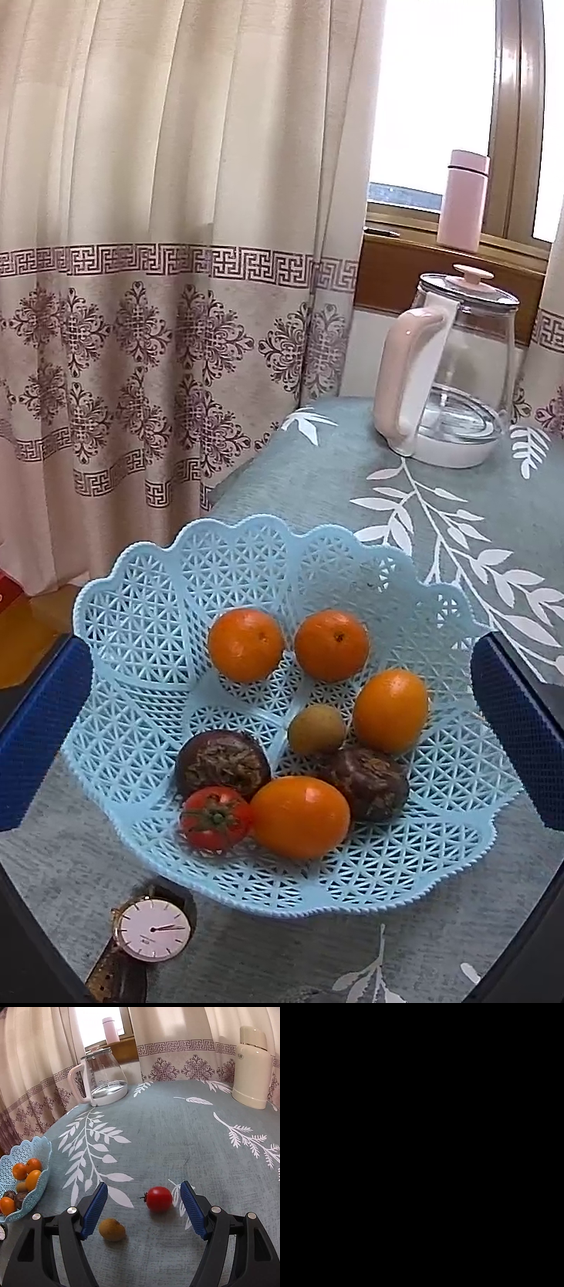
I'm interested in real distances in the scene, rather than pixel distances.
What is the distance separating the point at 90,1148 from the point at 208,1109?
0.897 ft

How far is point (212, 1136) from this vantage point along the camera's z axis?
208 millimetres

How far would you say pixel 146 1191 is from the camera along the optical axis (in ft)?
0.529

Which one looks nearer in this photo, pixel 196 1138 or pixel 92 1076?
pixel 196 1138

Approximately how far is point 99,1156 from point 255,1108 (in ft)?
1.362

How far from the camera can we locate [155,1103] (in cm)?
33.9

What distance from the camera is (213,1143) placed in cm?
19.7

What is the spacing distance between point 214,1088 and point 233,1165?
33.3 cm

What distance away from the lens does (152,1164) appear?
0.632 feet

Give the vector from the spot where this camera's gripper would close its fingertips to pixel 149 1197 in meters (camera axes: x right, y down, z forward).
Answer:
(0.004, 0.014, 0.004)

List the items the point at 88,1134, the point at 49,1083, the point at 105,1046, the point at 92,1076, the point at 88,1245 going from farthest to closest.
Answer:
the point at 49,1083 > the point at 105,1046 > the point at 92,1076 > the point at 88,1134 > the point at 88,1245

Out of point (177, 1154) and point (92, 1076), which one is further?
point (92, 1076)

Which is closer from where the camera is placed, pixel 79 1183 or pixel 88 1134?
pixel 79 1183

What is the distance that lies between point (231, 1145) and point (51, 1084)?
85.7 cm

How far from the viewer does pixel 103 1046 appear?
491 millimetres

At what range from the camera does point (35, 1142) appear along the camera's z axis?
238 millimetres

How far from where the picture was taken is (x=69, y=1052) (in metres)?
0.462

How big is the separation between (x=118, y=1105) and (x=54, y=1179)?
26.6 cm

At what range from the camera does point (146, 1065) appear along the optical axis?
474mm

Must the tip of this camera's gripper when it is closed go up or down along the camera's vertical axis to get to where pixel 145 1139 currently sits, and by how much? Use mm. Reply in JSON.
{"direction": "up", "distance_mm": 53}

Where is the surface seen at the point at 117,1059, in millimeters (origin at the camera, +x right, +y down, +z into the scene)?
(-111, -419, 532)

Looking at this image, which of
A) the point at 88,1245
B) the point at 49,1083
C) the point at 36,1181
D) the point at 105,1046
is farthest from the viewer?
the point at 49,1083

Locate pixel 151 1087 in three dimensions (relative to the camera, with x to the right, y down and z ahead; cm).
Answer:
(4.2, -21.6, 44.5)

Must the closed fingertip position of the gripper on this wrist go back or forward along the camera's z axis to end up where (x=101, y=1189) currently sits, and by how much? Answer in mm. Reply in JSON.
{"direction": "back", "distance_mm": 27}

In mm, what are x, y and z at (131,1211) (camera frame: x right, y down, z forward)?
(-11, 76, 144)

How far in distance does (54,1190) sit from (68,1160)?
70 mm

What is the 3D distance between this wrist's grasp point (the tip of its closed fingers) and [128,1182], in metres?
0.054
